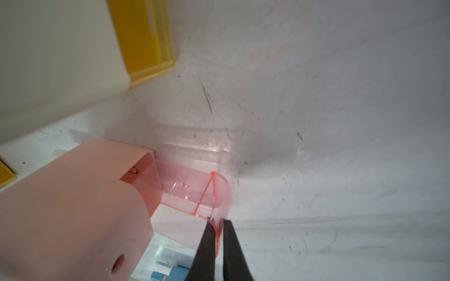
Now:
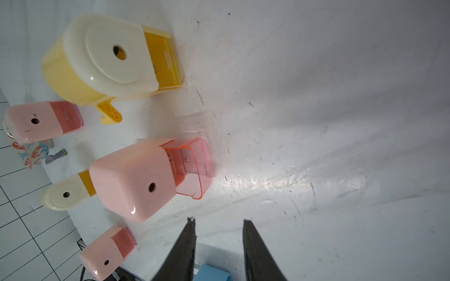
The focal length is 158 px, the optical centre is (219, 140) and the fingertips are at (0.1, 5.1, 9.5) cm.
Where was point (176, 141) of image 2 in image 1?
[152, 156]
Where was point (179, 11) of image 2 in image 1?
out of view
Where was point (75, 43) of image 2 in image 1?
out of view
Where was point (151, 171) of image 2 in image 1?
[118, 240]
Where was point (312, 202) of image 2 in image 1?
[327, 246]
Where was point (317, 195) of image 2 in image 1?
[336, 242]
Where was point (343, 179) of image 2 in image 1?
[376, 236]
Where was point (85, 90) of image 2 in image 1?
out of view
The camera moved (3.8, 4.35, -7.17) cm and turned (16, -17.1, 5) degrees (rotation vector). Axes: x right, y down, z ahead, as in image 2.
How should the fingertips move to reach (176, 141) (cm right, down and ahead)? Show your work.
Same point in image 1: (152, 156)
Lens distortion: small
With the camera's turn undone = (152, 156) rotated by (-16, 17.1, -5) degrees = (204, 204)
Disparity in y = 204 - 141 = 63 px
Pixels from centre = 204 - 140 = 64 px
Depth = (focal length * move down - pixels from centre * move ahead) / disparity = (158 * 4.35 - 64 * (-7.17)) / 63 = (687.3 - (-458.88)) / 63 = 1146.18 / 63 = 18.2 cm
Right of the camera = (x - centre x) * depth / focal length = (176 - 219) * 18.2 / 158 = -5.0 cm
Down from the camera = (y - centre y) * depth / focal length = (141 - 140) * 18.2 / 158 = 0.1 cm
Offset = (right, down, depth) - fingertips = (-5.0, 0.1, 18.2) - (0.1, 5.1, 9.5) = (-5.1, -5.0, 8.7) cm
Between the fingers? no
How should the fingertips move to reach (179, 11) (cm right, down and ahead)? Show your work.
Same point in image 1: out of view, so can't triangulate
Depth: about 14.2 cm
Right of the camera: about -3.6 cm
Down from the camera: about -10.8 cm
Offset = (right, down, depth) - fingertips = (-3.6, -10.8, 14.2) - (0.1, 5.1, 9.5) = (-3.7, -15.9, 4.7) cm
Between the fingers? no
